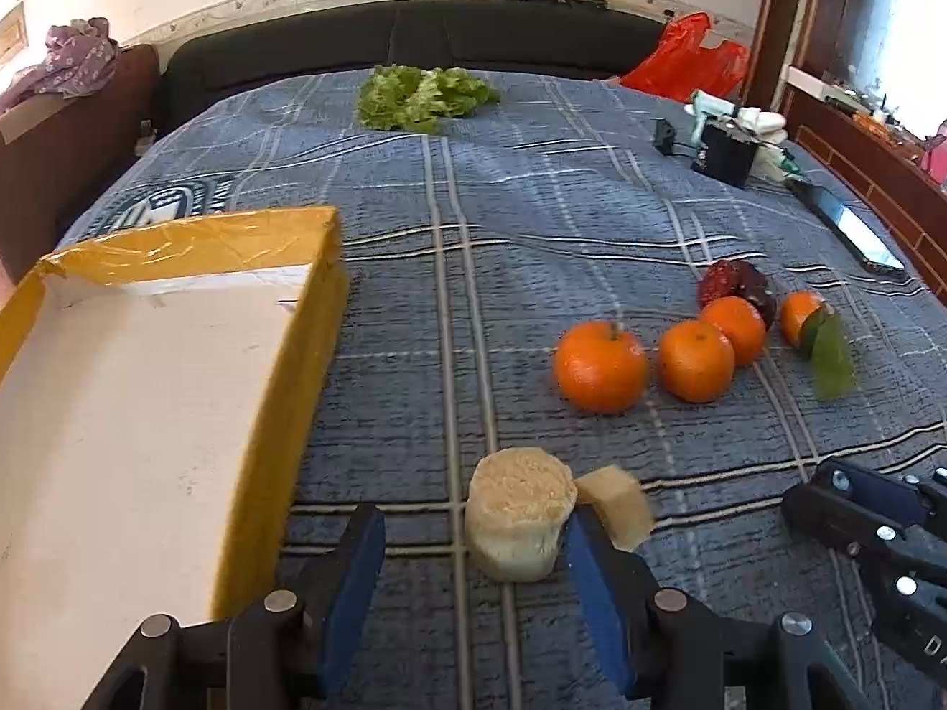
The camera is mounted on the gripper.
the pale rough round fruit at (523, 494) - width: 2.7 cm.
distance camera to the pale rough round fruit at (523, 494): 11.8 cm.
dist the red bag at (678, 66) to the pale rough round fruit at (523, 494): 120.6 cm.
